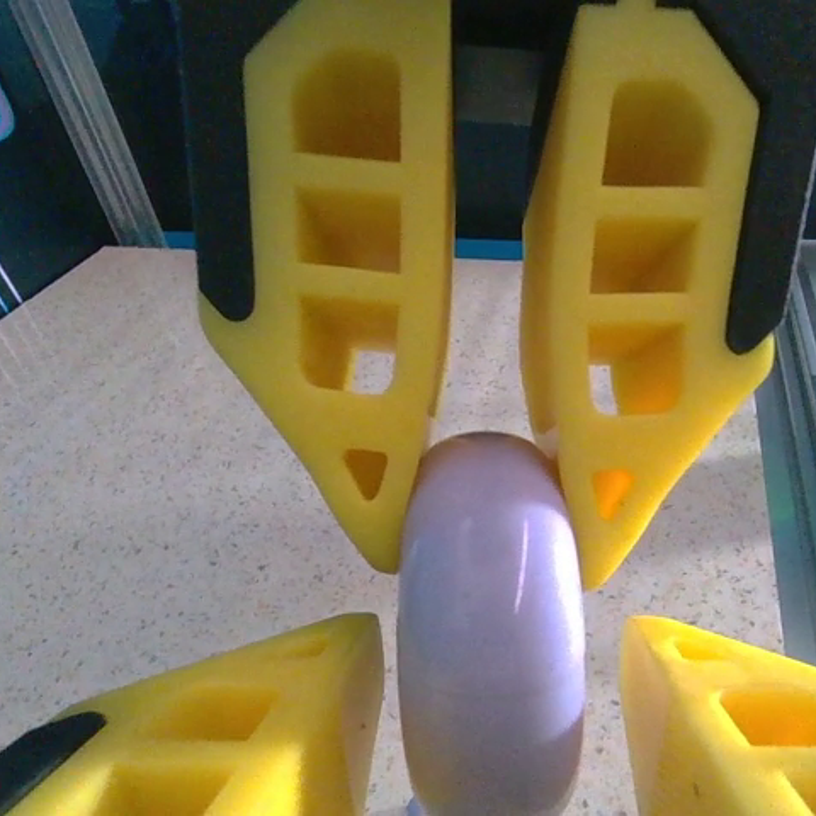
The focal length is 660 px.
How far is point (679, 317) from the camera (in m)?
0.071
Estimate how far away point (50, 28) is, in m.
0.654
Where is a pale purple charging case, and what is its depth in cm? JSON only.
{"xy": [492, 561], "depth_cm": 6.6}
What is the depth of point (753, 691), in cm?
6.7
